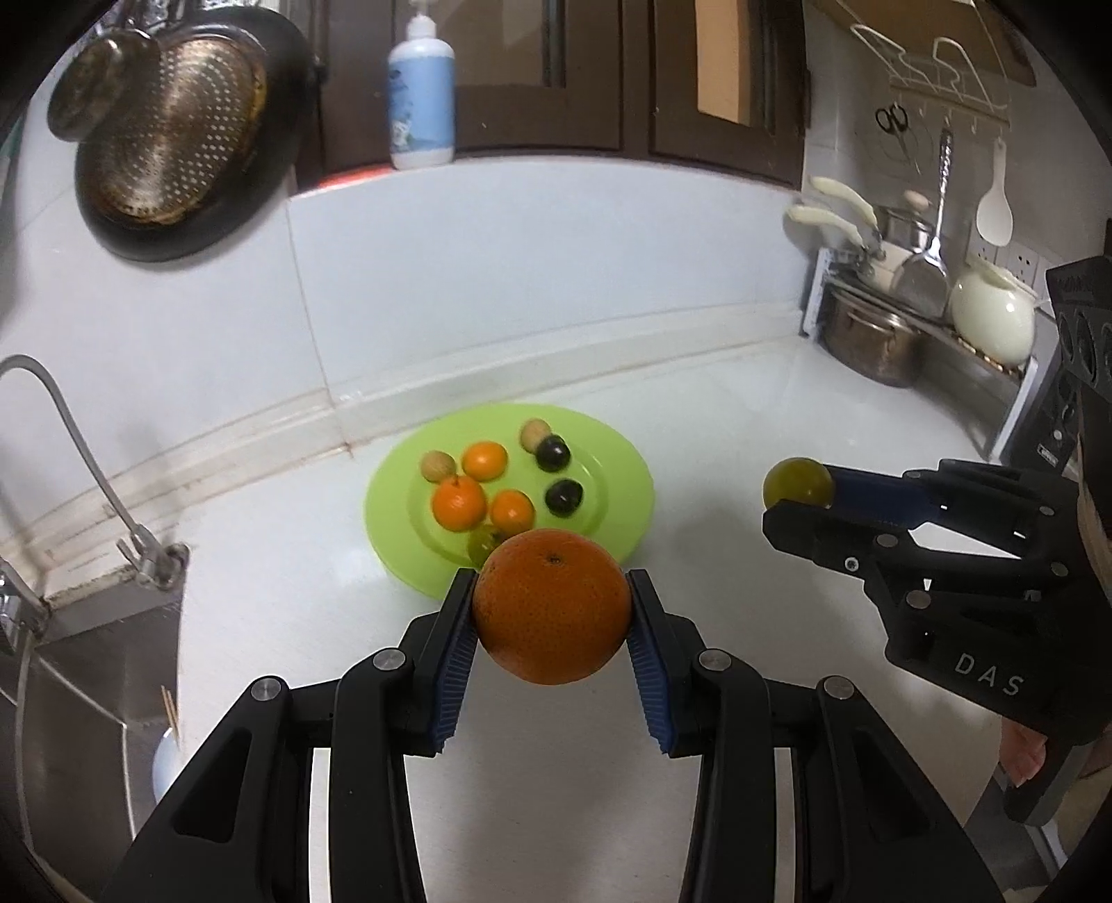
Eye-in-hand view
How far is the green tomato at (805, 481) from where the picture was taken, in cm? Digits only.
13
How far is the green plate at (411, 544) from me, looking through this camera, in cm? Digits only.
28
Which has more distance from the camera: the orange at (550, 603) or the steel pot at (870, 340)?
steel pot
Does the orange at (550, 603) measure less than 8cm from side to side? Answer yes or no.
yes
